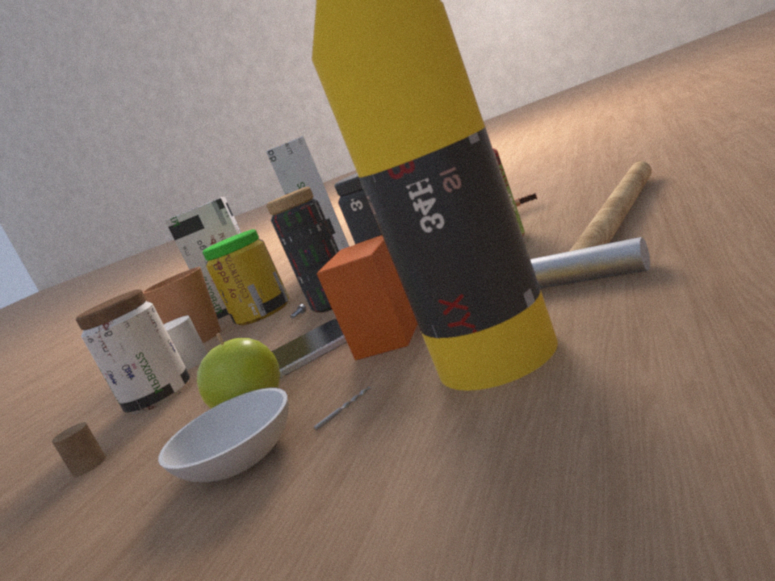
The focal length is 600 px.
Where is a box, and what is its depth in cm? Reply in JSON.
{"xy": [368, 298], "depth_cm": 51.1}
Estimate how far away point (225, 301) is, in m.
0.833
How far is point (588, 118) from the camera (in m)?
1.590
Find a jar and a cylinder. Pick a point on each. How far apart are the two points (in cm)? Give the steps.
Jar: at (304, 241), depth ≈ 70.6 cm
Cylinder: at (79, 449), depth ≈ 52.6 cm
Difference in the image plane ≈ 26.3 cm
Depth difference = 70.6 - 52.6 = 18.0 cm
Distance = sqrt(difference in the image plane^2 + depth difference^2) = sqrt(26.3^2 + 18.0^2) = 31.9 cm
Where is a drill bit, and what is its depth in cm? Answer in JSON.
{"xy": [339, 410], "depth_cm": 44.2}
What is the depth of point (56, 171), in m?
4.597
